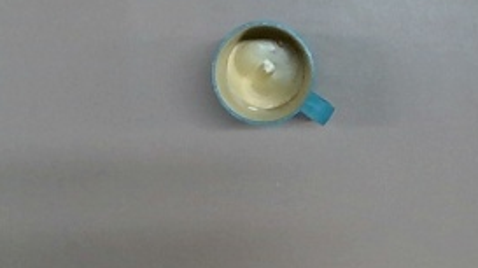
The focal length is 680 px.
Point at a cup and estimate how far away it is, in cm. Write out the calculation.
Location: (263, 70)
Edge pixels: (212, 75), (313, 71)
Size in the image = √((313 - 212)² + (75 - 71)²) = 101 px
True size ≈ 9.1 cm
Depth = focal length · true size / size in the image = 680 · 9.1 / 101 = 61.3 cm
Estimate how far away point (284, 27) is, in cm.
59.9
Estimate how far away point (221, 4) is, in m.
0.630
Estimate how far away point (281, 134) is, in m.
0.639
